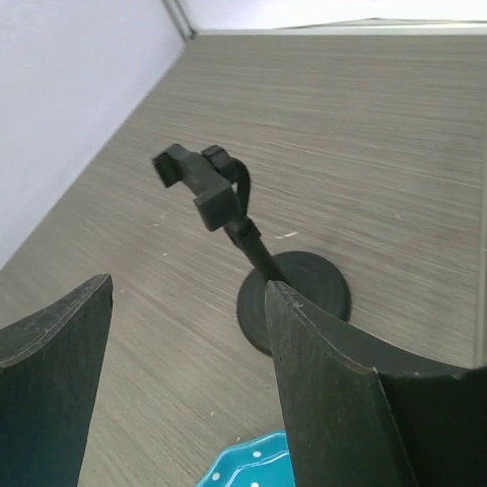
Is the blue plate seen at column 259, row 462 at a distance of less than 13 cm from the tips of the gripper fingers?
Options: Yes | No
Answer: No
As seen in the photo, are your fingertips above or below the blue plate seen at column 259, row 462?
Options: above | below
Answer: above
